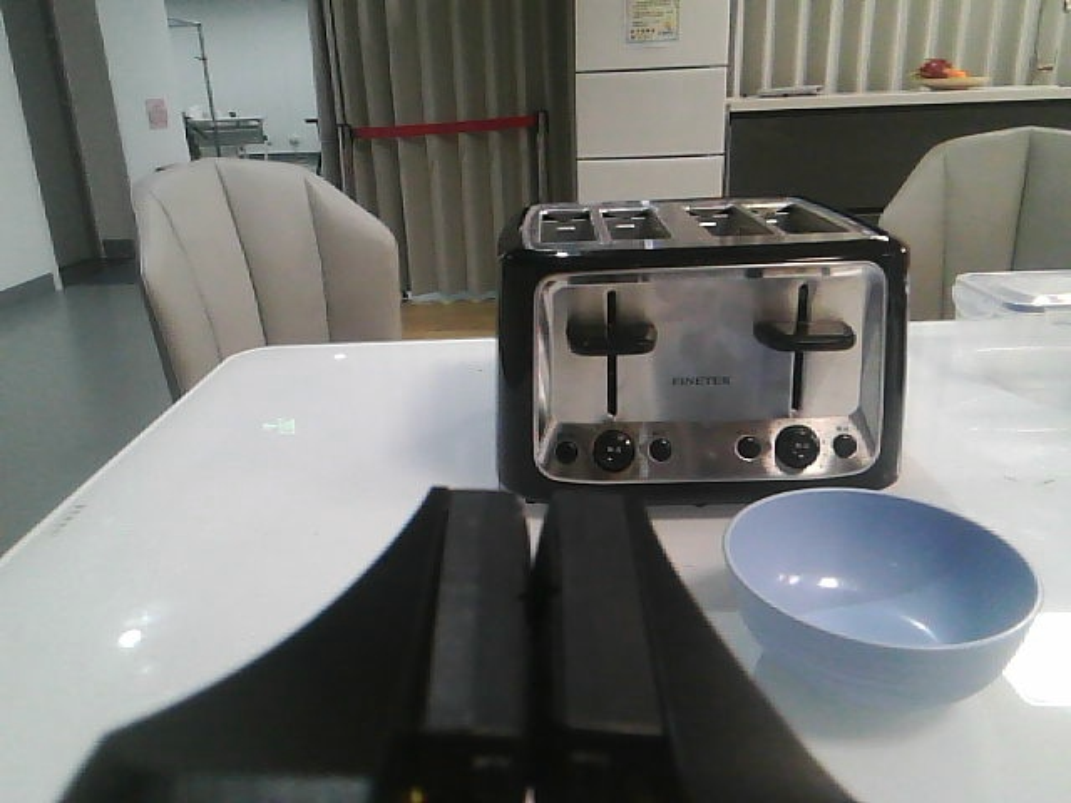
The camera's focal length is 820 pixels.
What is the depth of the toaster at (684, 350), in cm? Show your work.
Physical size ≈ 24.9 cm
Edges: (499, 350), (904, 350)
Apparent size = 904 - 499 = 405 px
Depth = focal length × physical size / apparent size = 820 × 24.9 / 405 = 50.4 cm
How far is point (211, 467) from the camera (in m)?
0.638
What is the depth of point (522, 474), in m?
0.535
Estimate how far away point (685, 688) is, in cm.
7.7
